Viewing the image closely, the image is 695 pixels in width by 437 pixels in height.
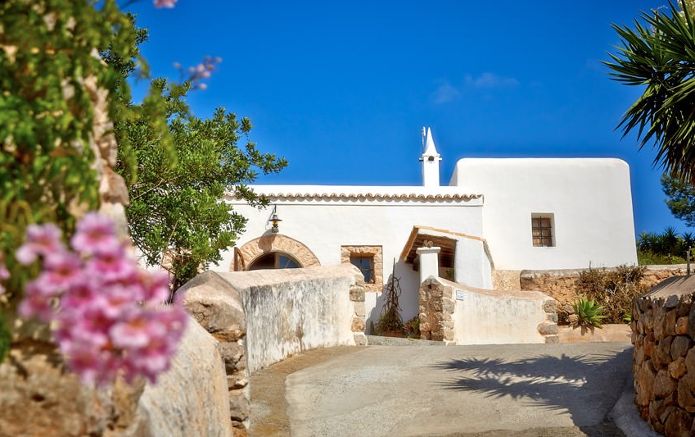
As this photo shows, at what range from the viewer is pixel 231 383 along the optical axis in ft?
19.3

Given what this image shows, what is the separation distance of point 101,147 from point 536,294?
14258mm

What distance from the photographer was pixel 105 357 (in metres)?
1.54

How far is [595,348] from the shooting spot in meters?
11.3

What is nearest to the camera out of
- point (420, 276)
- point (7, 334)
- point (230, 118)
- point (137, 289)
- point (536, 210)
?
point (137, 289)

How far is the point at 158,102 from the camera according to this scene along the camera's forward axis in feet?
9.04

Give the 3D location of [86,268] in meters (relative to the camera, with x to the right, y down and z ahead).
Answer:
(-0.55, 0.11, 1.51)

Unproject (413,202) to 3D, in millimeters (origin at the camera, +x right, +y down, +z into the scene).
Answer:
(1899, -447, 20241)

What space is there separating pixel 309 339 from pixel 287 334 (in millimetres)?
1048

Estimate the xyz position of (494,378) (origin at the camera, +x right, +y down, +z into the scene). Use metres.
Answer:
(1.95, 2.11, 9.39)

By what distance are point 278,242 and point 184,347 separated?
15480 mm

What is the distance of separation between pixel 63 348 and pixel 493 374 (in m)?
8.70

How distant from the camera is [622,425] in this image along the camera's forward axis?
736cm

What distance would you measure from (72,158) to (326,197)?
58.7ft

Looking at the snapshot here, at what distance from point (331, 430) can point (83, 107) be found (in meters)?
6.11

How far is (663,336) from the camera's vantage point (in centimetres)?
708

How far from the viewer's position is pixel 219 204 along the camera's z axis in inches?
319

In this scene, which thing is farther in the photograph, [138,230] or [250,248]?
[250,248]

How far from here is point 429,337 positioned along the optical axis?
1451 cm

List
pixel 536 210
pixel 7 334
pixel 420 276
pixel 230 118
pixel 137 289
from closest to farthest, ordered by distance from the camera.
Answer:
pixel 137 289 → pixel 7 334 → pixel 230 118 → pixel 420 276 → pixel 536 210

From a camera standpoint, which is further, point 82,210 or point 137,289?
point 82,210

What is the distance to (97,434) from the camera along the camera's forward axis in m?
2.22

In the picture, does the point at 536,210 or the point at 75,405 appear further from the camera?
the point at 536,210
